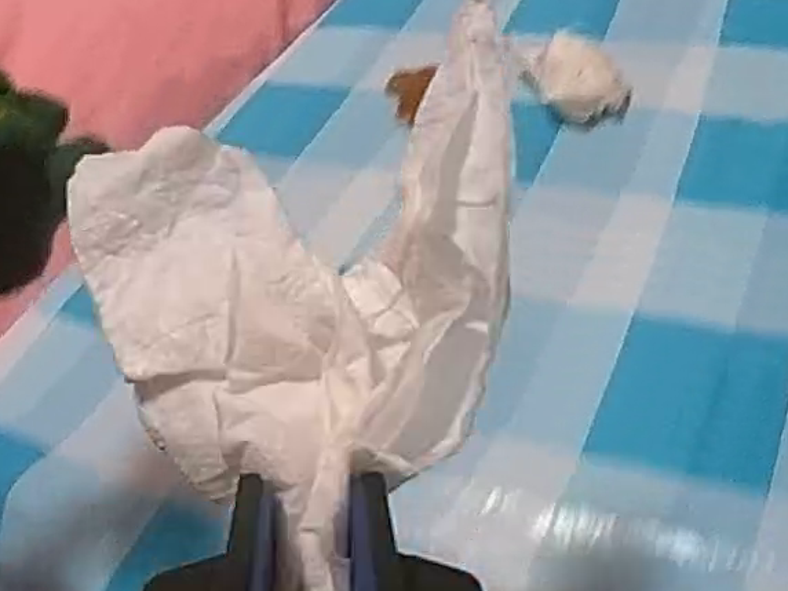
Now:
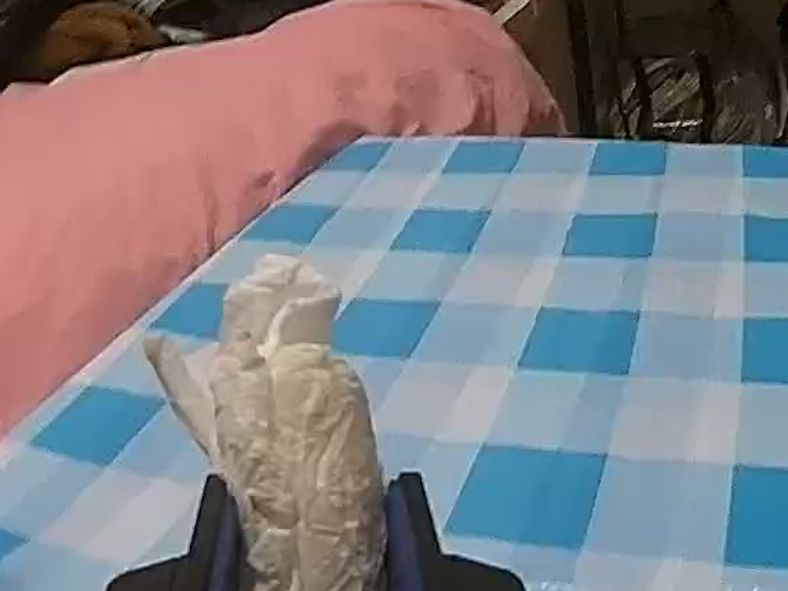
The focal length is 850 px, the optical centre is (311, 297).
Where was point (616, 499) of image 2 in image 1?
out of view
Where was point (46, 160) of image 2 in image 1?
out of view
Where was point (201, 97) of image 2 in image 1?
out of view
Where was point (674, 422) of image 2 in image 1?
out of view
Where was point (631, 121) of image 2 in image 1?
out of view
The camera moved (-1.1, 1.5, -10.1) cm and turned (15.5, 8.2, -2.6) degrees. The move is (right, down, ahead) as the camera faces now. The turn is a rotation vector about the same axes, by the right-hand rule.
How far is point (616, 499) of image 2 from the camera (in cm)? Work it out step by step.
Match in image 1: out of view, so can't triangulate
Depth ≈ 30.5 cm
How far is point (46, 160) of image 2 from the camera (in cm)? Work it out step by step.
Match in image 1: out of view, so can't triangulate
Depth ≈ 66.4 cm
